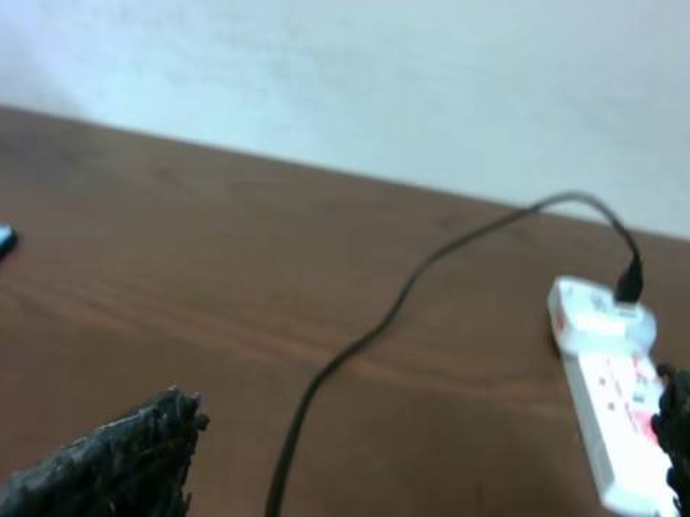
In the photo, the white adapter at (604, 329) is found to the right of the gripper.
